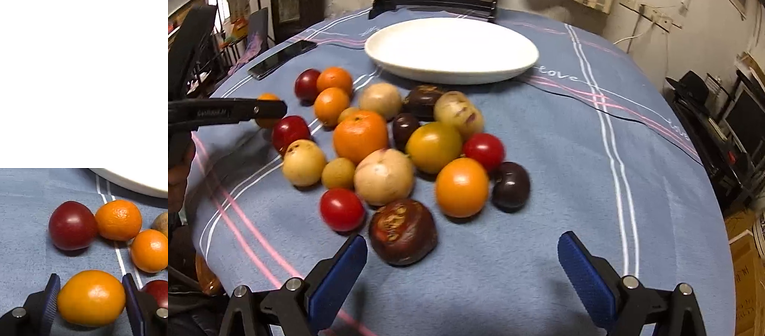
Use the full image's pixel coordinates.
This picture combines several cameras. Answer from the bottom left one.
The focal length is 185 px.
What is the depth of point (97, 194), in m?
0.22
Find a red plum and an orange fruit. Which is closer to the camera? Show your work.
Red plum: at (72, 229), depth ~ 14.3 cm
Orange fruit: at (91, 298), depth ~ 9.9 cm
Compare the depths: 9.9 < 14.3
Answer: orange fruit
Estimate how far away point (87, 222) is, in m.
0.15
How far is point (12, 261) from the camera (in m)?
0.14
